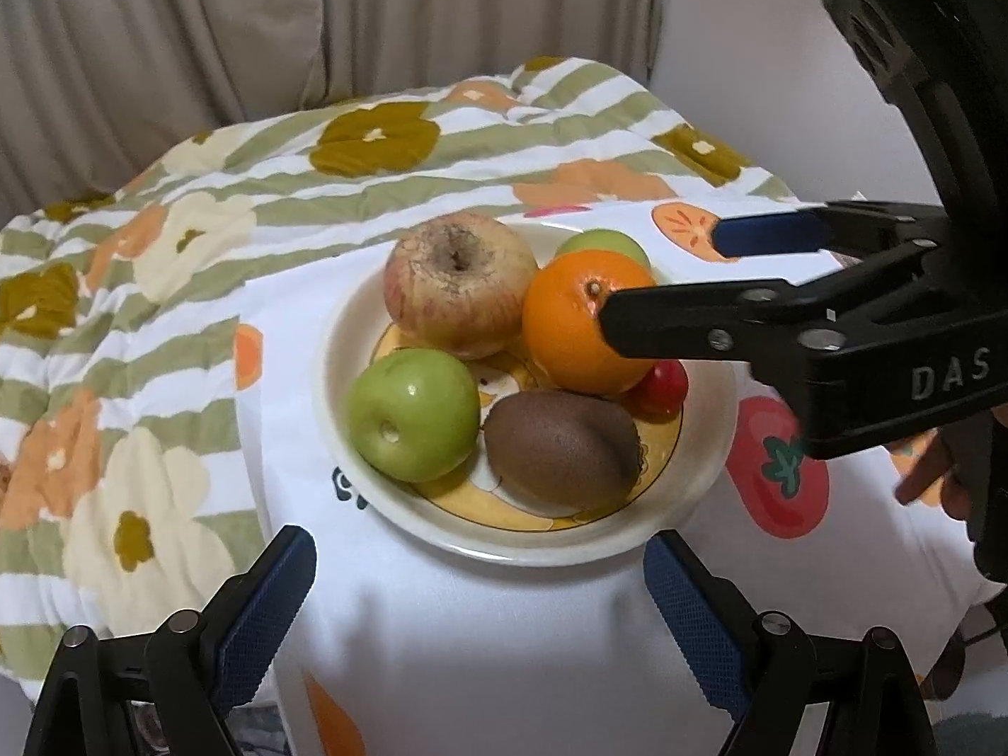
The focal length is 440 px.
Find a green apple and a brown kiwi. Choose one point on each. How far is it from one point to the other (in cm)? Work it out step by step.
Green apple: pixel (415, 405), depth ≈ 15.4 cm
Brown kiwi: pixel (556, 447), depth ≈ 15.3 cm
Offset across the image ≈ 5.2 cm
Depth offset = 15.4 - 15.3 = 0.1 cm
Straight-line distance = sqrt(offset across the image^2 + depth offset^2) = sqrt(5.2^2 + 0.1^2) = 5.2 cm
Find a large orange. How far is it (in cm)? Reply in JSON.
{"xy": [564, 299], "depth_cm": 15.3}
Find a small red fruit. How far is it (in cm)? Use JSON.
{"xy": [659, 396], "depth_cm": 18.6}
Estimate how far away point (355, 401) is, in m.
0.160
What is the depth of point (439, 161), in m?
0.675
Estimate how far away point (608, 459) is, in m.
0.155
